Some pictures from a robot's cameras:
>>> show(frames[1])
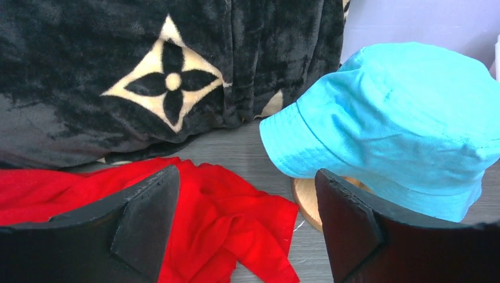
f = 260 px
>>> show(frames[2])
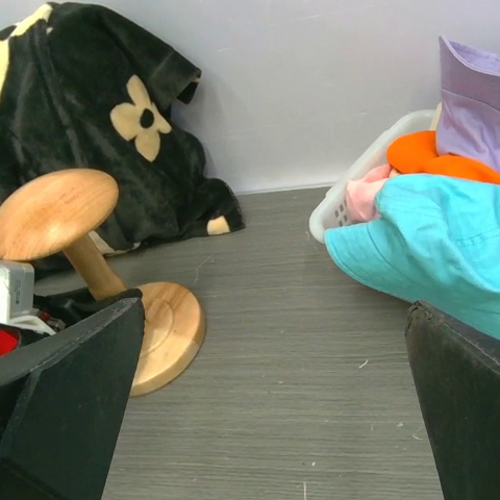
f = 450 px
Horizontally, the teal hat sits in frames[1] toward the right.
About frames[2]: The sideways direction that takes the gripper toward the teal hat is right.
